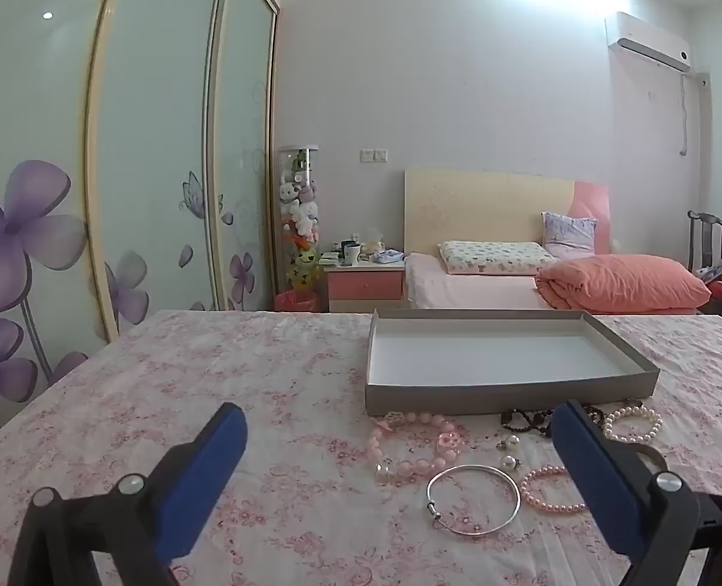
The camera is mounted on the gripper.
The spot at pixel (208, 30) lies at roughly 1254 mm from the camera.
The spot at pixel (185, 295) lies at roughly 1383 mm from the camera.
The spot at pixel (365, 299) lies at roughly 2171 mm from the camera.
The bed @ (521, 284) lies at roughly 1731 mm from the camera.
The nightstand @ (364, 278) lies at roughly 2139 mm from the camera.
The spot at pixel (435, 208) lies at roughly 2271 mm from the camera.
